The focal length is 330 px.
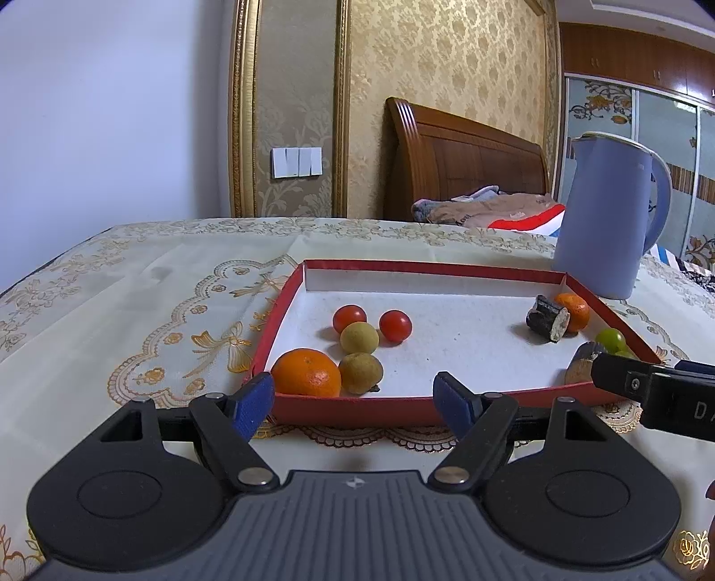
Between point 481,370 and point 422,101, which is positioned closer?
point 481,370

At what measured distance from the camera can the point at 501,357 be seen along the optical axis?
26.3 centimetres

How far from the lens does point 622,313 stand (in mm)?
341

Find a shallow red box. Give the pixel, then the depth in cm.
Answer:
[353,409], 18.0 cm

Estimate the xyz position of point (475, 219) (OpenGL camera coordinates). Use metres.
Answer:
(0.424, 0.275, -1.101)

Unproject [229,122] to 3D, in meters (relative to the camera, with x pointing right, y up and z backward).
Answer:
(-0.334, 0.470, -0.768)

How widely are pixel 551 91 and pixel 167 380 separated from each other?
332.3cm

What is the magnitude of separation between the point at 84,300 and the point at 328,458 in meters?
0.36

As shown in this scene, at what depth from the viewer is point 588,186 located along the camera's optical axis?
1.235 feet

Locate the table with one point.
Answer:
(134,286)

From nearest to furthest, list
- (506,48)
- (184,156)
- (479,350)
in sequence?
(479,350), (184,156), (506,48)

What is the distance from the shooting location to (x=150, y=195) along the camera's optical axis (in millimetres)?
775

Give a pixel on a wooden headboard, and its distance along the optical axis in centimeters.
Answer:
(465,161), 146.3 centimeters

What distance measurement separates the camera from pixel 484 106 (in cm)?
161.8

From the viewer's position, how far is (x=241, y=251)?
1.565 ft

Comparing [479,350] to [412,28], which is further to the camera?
[412,28]

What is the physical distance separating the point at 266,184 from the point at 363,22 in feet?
2.48

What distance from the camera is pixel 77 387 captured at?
0.19m

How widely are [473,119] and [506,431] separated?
6.287 ft

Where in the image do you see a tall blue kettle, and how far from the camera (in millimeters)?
(608, 219), 362 millimeters

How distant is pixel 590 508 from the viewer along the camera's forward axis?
0.04m
